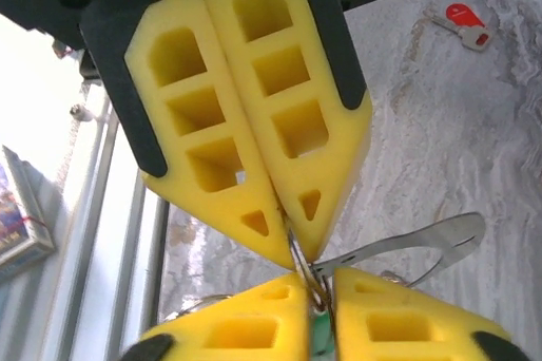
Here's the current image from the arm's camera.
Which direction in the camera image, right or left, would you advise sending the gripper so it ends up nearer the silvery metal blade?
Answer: right
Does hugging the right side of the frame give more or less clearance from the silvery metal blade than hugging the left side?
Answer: less
